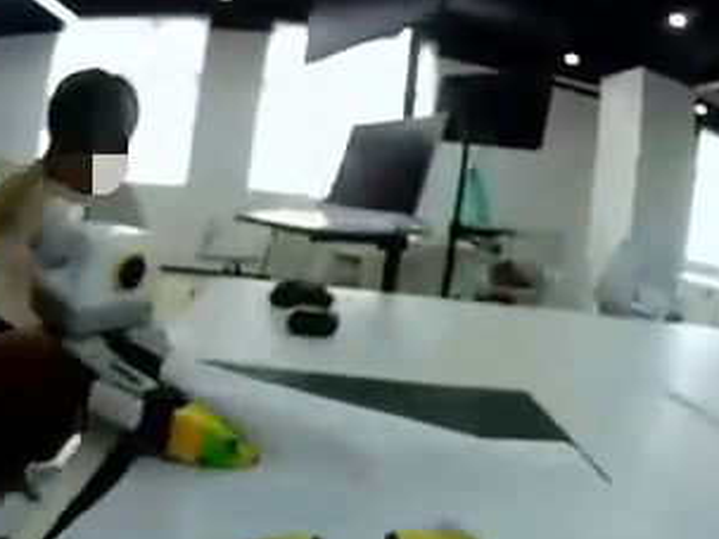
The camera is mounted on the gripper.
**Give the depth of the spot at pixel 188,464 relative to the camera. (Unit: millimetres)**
257

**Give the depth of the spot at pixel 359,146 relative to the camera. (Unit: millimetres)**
1199

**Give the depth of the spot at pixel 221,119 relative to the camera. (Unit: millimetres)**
4513

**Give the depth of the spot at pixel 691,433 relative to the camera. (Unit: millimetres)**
386

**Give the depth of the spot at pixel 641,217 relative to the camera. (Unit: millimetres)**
4040

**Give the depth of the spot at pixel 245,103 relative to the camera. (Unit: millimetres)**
4522

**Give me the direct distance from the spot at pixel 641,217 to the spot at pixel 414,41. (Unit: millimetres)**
3800

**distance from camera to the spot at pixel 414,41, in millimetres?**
1116

